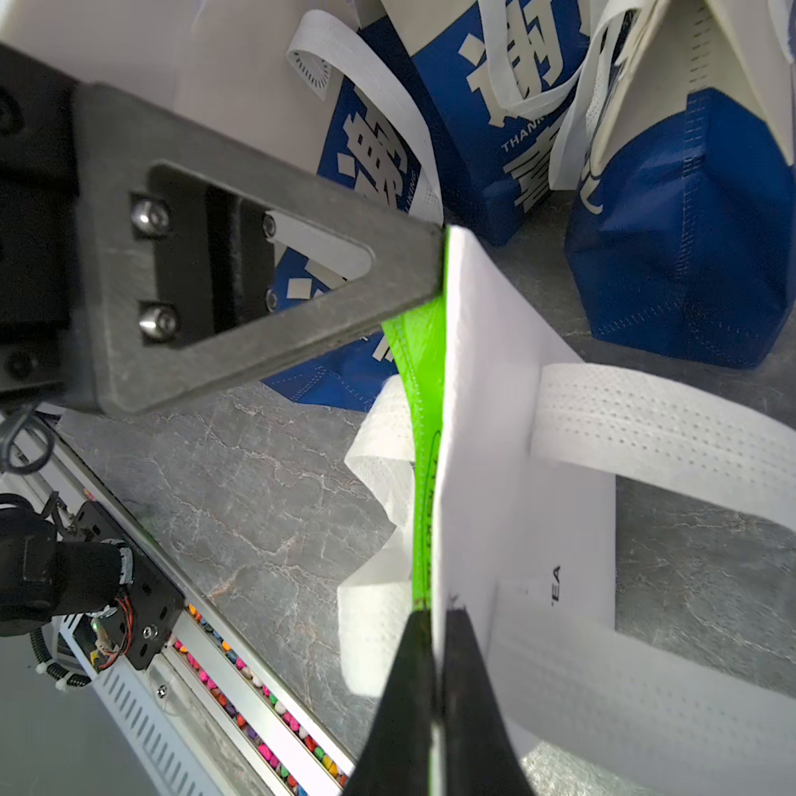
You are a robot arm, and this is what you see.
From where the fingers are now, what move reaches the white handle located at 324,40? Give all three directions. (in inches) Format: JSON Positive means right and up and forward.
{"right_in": -2.2, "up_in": 5.2, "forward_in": 8.2}
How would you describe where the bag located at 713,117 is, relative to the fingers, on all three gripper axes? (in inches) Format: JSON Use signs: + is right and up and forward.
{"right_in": 4.8, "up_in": 3.9, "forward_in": 6.3}
